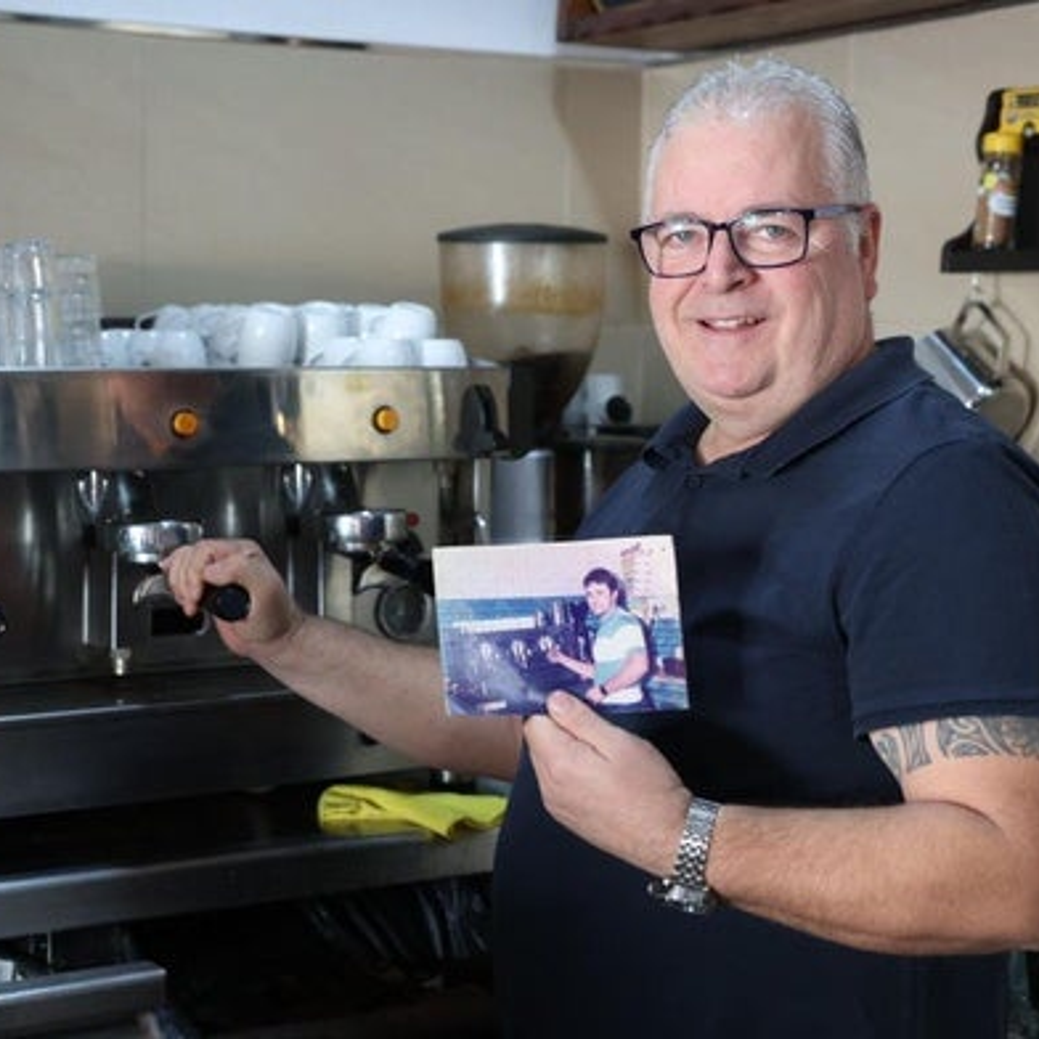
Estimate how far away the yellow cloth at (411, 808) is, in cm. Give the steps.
Opposite edges: (315, 809), (503, 814)
Actual size ≈ 19.3 cm
Apparent size = √((503 − 315)² + (814 − 809)²) = 188 px
Focal length ≈ 2240 px
Depth = focal length × actual size / apparent size = 2240 × 19.3 / 188 = 230.0 cm
